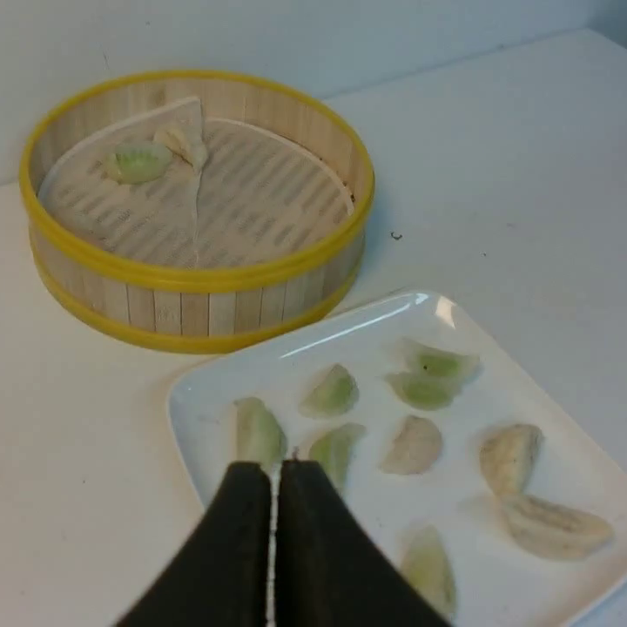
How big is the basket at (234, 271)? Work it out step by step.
Physical size ≈ 23.3 cm
Edge pixels: (27, 211), (368, 211)
Apparent size = 368 - 27 = 341 px
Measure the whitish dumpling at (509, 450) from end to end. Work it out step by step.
Physical size ≈ 4.5 cm
Edge pixels: (493, 491), (520, 424)
Apparent size = sqrt((520 - 493)^2 + (491 - 424)^2) = 72 px
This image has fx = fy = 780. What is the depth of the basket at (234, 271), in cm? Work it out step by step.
Distance = focal length * physical size / apparent size = 780 * 23.3 / 341 = 53.3 cm
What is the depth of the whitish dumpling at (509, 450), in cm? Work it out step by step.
Distance = focal length * physical size / apparent size = 780 * 4.5 / 72 = 48.8 cm
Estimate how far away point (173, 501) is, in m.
0.458
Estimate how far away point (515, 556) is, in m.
0.437
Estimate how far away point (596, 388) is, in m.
0.535
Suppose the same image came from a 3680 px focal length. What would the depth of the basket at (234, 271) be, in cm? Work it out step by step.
Distance = focal length * physical size / apparent size = 3680 * 23.3 / 341 = 251.4 cm
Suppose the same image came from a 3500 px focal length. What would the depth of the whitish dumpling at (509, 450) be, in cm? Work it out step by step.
Distance = focal length * physical size / apparent size = 3500 * 4.5 / 72 = 218.8 cm
